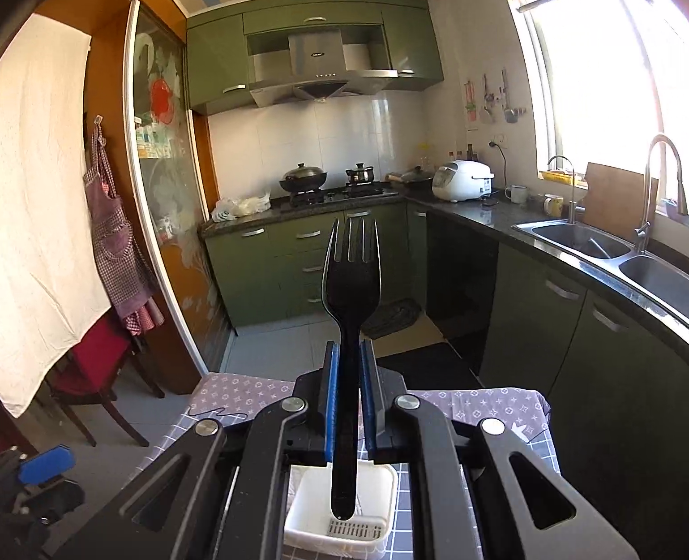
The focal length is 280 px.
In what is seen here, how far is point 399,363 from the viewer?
4.705ft

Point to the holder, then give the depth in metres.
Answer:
(383, 490), 0.138 metres

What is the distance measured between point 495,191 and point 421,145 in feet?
2.785

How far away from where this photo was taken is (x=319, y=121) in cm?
183.1

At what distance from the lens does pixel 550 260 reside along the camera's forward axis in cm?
60.2

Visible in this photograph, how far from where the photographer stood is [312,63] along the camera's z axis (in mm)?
1399

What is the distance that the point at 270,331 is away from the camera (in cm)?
186.5

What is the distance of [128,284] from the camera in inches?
36.78

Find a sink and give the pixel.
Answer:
(583, 243)

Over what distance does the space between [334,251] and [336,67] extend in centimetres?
190.8

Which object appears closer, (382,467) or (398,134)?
(382,467)

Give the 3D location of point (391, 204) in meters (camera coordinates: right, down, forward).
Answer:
(0.288, -0.463, 1.635)

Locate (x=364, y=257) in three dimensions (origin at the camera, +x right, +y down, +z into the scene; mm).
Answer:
(9, -10, 125)

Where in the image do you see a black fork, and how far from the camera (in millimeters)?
(352, 276), 122 millimeters

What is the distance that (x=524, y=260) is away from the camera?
72.0 cm

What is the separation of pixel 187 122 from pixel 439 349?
6.888 ft

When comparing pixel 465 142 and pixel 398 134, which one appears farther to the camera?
pixel 398 134

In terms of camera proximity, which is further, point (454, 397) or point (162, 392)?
point (162, 392)

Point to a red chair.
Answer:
(95,359)

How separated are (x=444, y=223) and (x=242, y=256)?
1164mm

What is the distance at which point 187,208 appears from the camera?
1372mm
